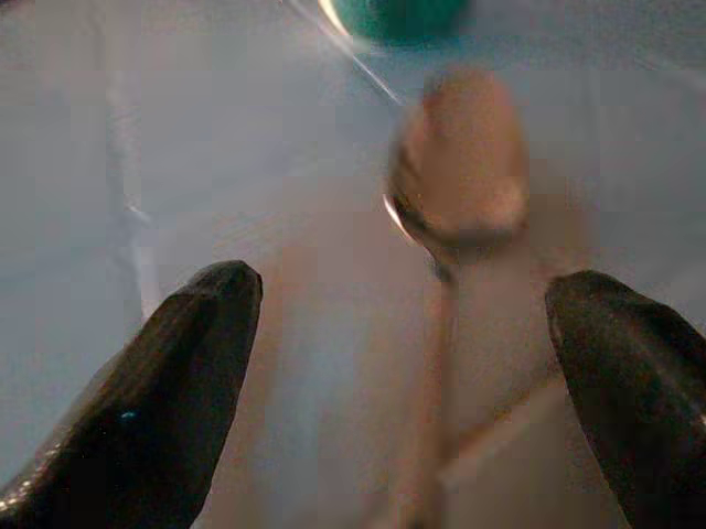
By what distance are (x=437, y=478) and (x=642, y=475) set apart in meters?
0.035

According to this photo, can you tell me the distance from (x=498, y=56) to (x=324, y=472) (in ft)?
0.569

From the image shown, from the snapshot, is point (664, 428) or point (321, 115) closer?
point (664, 428)

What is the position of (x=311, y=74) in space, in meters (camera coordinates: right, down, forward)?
(-0.017, -0.077, 0.186)

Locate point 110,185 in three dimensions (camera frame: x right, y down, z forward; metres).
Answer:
(-0.079, -0.023, 0.145)

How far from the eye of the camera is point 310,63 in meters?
0.192

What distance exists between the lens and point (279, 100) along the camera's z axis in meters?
0.174

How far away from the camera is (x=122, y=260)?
0.124 meters

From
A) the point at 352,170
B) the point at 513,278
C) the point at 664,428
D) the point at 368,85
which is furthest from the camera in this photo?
the point at 368,85

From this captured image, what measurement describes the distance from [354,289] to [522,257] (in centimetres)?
4.5

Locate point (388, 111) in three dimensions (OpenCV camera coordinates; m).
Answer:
(0.013, -0.054, 0.164)

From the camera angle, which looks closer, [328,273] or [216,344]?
[216,344]

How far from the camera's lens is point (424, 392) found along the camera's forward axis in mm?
97

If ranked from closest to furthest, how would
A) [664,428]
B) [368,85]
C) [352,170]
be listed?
[664,428] < [352,170] < [368,85]

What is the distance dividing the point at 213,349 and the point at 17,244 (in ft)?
0.310

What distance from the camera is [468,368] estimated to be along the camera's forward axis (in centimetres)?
9.9

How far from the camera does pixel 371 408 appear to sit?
9.6 centimetres

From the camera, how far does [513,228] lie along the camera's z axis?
12.3cm

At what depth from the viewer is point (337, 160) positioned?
14.7 centimetres

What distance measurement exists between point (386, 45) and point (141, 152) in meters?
0.113

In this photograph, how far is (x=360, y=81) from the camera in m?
0.180

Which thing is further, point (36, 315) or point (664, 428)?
point (36, 315)

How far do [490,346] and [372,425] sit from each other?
32mm
